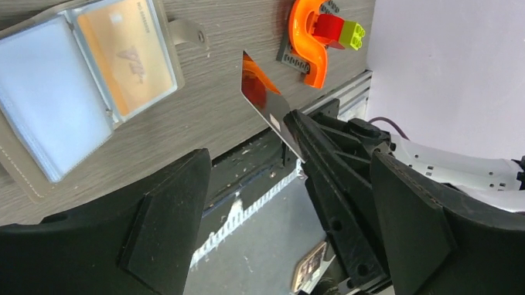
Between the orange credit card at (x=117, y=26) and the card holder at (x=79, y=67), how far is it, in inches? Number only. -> 1.6
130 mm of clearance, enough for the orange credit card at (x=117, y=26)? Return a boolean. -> True
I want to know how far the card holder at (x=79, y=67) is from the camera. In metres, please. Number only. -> 0.229
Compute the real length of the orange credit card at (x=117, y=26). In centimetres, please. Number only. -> 8.5
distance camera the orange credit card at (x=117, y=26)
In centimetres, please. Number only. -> 24.7
